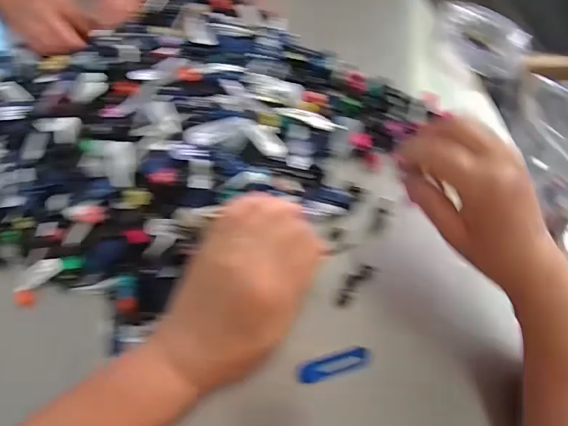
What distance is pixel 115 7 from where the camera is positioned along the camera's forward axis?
17.00 inches

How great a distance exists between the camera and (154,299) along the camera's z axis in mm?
335

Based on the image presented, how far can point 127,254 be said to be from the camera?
343 millimetres

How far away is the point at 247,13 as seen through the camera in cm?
46.7

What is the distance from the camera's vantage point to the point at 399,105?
429 millimetres
